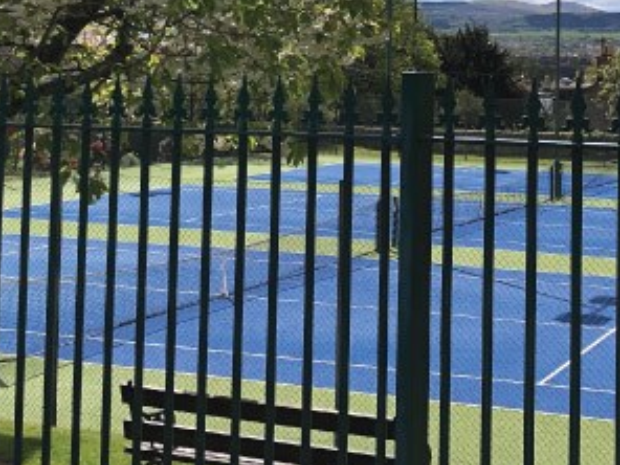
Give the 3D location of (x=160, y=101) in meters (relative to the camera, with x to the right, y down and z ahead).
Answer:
(-0.94, -0.83, 9.22)

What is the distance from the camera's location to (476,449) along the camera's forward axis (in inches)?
552

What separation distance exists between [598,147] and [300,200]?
37931mm

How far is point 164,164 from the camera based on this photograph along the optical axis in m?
51.6

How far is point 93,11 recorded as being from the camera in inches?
340

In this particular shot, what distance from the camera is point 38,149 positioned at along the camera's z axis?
7.99 meters

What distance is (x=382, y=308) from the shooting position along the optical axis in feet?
14.8

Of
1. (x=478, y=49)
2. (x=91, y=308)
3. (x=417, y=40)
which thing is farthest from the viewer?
(x=478, y=49)

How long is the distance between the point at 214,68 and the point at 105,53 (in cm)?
193

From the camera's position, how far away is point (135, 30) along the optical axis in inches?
340

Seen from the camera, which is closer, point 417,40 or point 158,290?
point 417,40

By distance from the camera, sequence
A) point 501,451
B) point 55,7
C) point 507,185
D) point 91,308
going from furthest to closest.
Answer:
point 507,185
point 91,308
point 501,451
point 55,7

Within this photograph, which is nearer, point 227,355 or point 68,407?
point 68,407

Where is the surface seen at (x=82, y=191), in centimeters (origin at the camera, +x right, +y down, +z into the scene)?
(-92, -17, 595)

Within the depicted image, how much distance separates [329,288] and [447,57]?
134ft

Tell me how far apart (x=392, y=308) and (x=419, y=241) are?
20.3 meters

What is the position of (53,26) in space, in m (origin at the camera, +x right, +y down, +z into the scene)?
(-1.46, -1.17, 8.32)

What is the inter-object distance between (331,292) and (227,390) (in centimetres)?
1094

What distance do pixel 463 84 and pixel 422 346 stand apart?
61811mm

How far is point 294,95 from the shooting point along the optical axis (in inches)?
379

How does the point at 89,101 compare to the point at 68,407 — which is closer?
the point at 89,101

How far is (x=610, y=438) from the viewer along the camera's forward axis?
14728 millimetres

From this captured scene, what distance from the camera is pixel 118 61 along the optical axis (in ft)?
28.4
